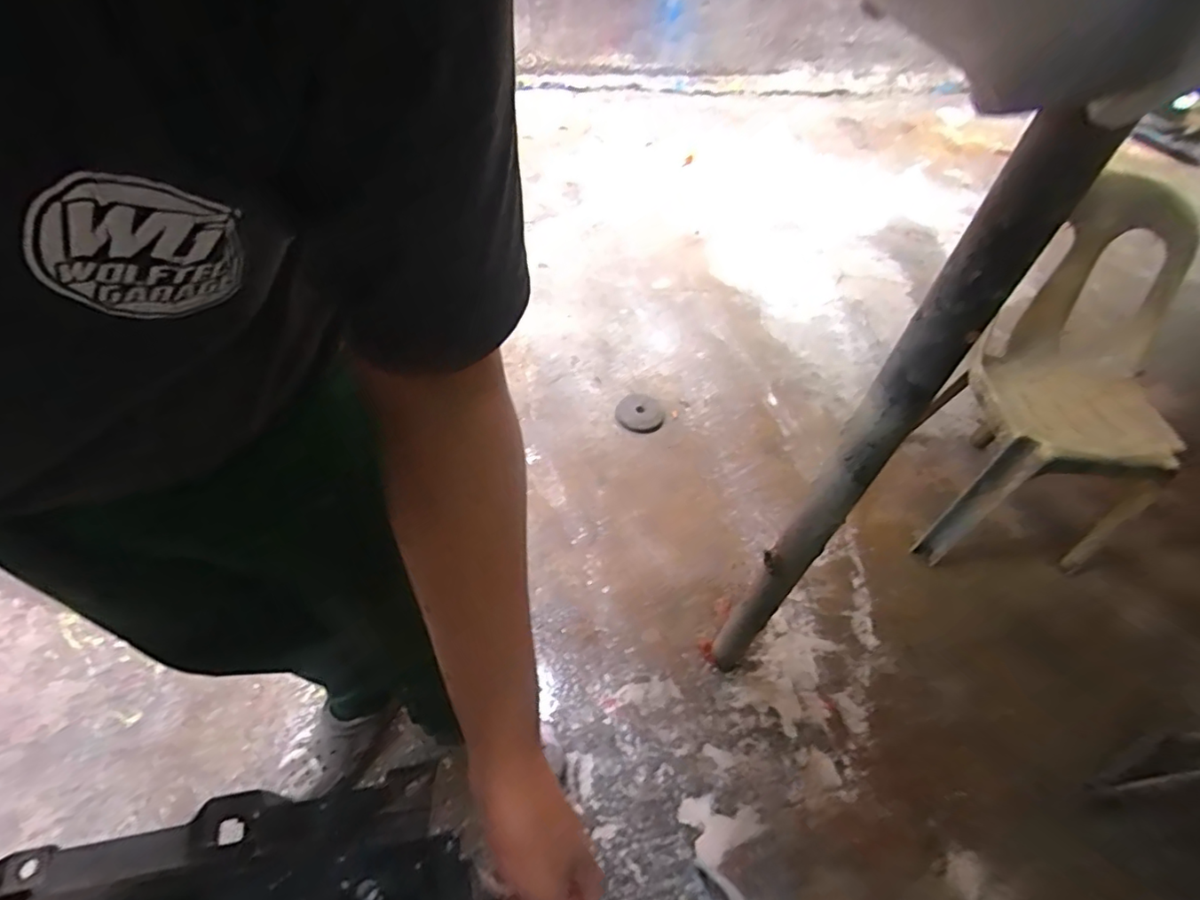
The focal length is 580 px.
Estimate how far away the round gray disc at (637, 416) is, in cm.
169.8
